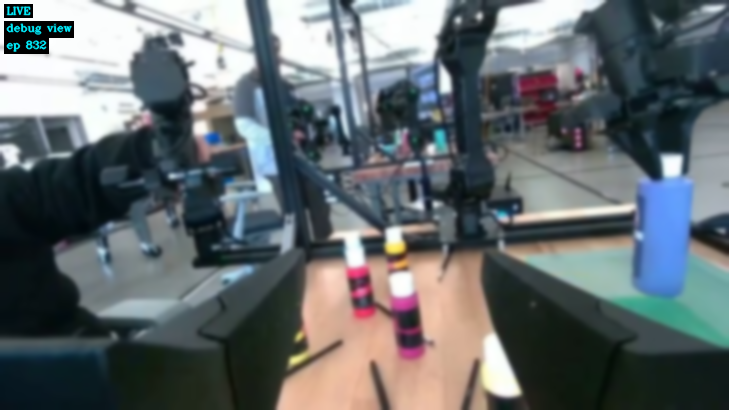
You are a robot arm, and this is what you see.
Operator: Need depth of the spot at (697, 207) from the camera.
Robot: about 2.76 m
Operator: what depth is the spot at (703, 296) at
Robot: about 0.42 m
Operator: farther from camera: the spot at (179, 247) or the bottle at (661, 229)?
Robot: the spot at (179, 247)
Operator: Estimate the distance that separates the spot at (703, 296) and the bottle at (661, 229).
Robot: about 0.10 m
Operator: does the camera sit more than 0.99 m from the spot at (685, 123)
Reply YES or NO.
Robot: NO
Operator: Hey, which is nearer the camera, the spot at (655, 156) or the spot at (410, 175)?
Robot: the spot at (655, 156)
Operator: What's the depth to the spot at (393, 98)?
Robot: about 2.12 m
